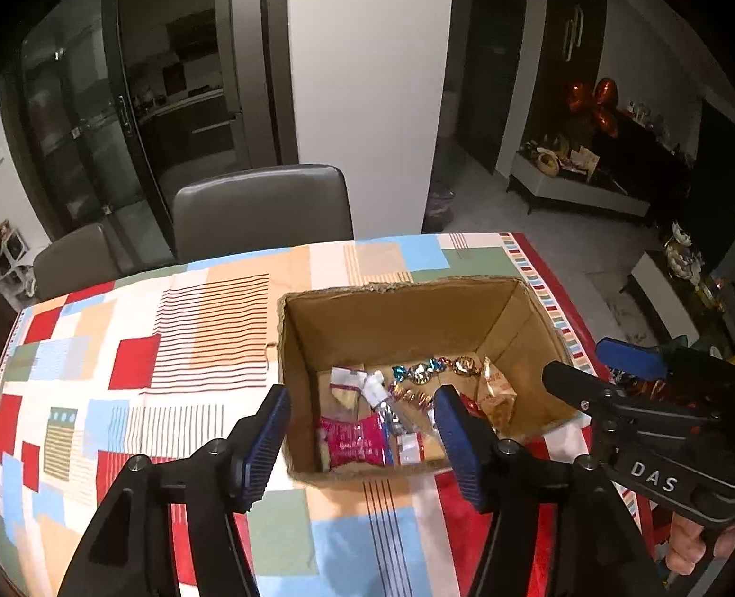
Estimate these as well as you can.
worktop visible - yes
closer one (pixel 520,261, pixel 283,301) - pixel 283,301
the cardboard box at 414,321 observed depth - 11.3 inches
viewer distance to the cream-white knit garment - not found
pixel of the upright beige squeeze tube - not in view
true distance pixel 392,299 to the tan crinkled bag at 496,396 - 5.9 inches
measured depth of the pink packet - 10.8 inches
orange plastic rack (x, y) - not in the image
